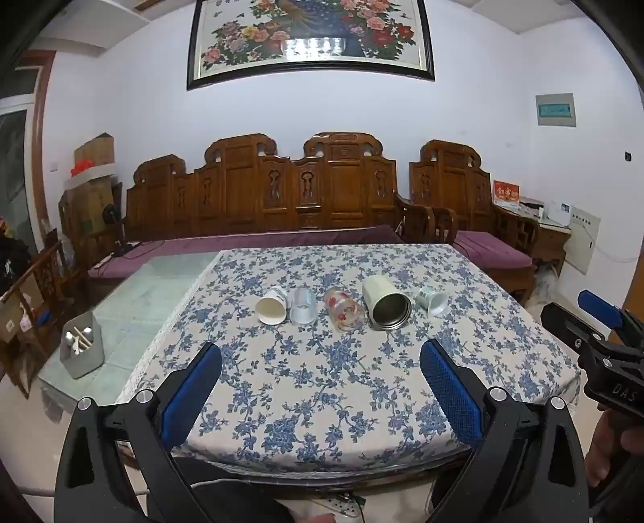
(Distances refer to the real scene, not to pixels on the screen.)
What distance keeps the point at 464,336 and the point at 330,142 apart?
1.440m

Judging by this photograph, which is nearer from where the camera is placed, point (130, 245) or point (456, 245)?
point (456, 245)

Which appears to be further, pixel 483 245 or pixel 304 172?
pixel 304 172

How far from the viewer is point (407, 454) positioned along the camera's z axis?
28.4 cm

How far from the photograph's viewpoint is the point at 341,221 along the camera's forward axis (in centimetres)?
159.4

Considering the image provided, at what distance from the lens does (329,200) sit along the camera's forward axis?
5.150 ft

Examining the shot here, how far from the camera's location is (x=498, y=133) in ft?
4.543

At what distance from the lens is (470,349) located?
17.13 inches

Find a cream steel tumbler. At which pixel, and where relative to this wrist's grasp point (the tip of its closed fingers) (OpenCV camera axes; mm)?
(385,303), offset (137, 30, 385)

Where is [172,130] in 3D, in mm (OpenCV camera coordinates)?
(-1132, -1090, 1393)

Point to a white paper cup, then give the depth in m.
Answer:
(272, 306), 0.534 m

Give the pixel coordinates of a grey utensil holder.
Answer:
[81, 349]

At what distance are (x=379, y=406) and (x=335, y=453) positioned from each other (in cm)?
10.8

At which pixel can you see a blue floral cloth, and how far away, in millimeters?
(322, 386), 384 millimeters

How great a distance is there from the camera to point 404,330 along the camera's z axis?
51.2 cm

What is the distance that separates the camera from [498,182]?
1.499 m

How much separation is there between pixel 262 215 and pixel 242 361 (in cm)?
129.7

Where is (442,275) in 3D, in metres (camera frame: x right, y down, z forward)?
(0.391, 0.007, 0.736)

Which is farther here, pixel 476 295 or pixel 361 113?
pixel 361 113

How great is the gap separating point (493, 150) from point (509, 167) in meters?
0.215

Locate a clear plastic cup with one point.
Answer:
(303, 306)

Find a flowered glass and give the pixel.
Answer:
(343,309)

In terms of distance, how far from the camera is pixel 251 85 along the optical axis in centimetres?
129.9
